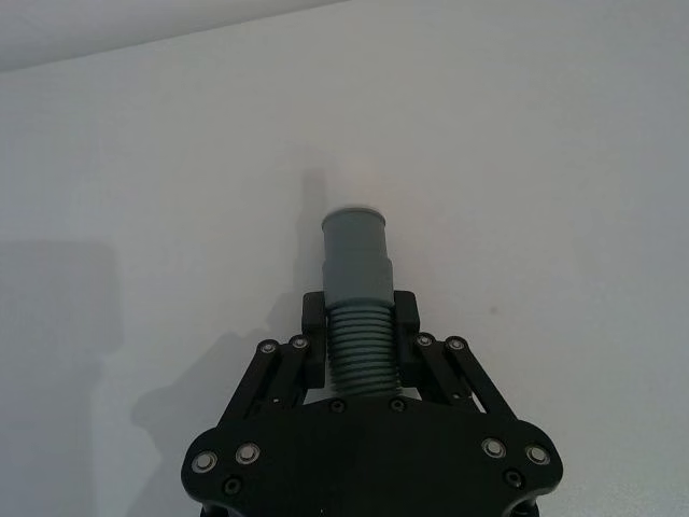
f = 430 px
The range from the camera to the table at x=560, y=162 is 202 mm.
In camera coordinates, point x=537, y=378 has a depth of 160 mm.
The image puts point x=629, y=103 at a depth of 224 mm.
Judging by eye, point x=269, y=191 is 187 mm from the camera.
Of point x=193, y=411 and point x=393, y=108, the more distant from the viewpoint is point x=393, y=108.
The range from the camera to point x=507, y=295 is 171 mm.
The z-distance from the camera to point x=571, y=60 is 229 mm.
